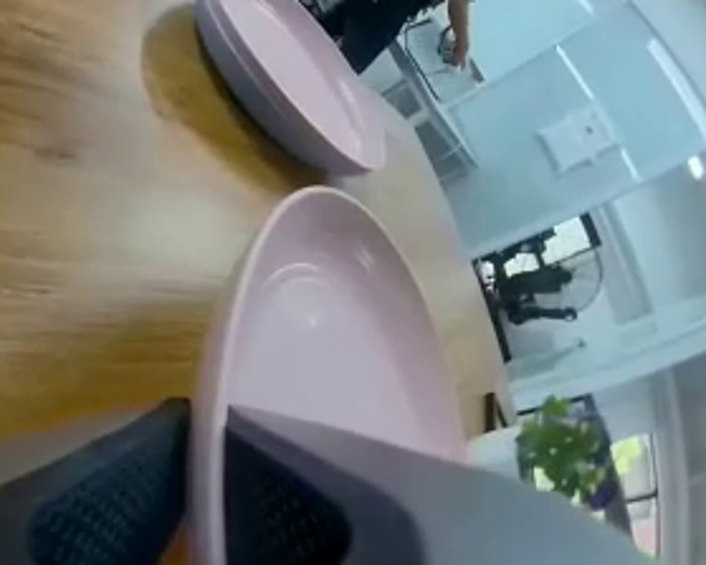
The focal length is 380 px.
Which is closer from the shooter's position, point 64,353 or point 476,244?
point 64,353

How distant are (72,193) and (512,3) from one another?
3453 millimetres

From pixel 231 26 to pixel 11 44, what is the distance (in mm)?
152

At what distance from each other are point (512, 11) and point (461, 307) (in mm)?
3009

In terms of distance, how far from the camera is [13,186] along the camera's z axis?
0.100 m

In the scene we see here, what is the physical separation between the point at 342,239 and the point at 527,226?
8.811 ft

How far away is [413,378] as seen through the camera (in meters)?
0.252

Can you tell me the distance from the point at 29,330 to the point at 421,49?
2.249 meters

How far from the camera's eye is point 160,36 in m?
0.206

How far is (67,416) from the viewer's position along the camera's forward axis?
0.335ft

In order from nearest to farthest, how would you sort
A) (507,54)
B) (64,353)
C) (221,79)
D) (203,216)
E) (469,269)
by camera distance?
(64,353) → (203,216) → (221,79) → (469,269) → (507,54)

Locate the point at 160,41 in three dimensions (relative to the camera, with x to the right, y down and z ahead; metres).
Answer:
(-0.120, -0.165, 0.204)

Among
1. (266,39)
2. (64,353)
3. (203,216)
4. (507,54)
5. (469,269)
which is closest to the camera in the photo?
(64,353)

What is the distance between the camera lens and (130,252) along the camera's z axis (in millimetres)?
143

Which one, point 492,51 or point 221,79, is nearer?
point 221,79

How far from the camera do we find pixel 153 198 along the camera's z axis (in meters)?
0.163

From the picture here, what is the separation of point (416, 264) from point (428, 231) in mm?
135

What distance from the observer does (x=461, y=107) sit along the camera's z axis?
2775 millimetres

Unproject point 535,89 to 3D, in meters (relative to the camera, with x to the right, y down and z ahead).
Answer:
(1.334, -1.235, 2.543)

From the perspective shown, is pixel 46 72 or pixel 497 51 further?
pixel 497 51

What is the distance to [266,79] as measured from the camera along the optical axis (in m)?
0.230

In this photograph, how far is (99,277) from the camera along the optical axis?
5.00 inches

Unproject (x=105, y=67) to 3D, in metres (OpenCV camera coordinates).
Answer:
(-0.127, -0.118, 0.155)
